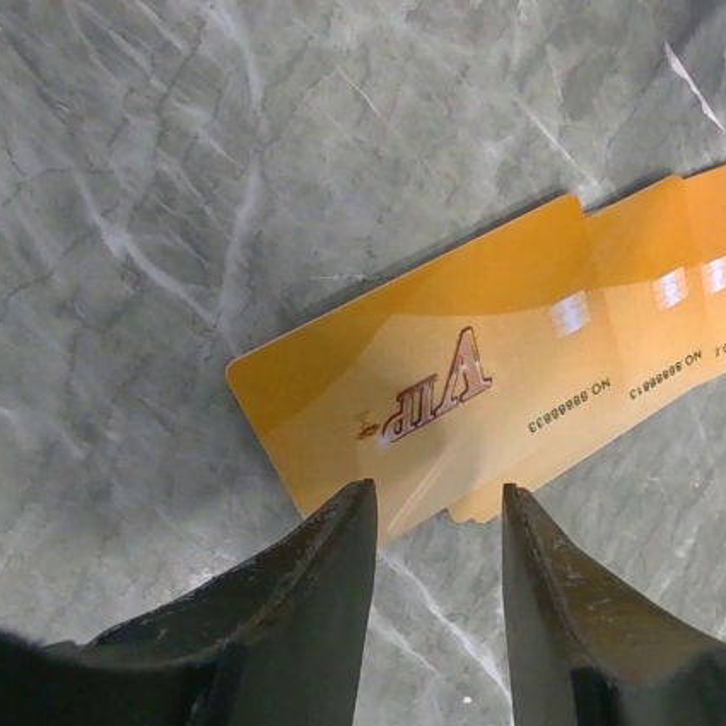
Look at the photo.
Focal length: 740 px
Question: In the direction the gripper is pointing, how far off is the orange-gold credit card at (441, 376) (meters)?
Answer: 0.029 m

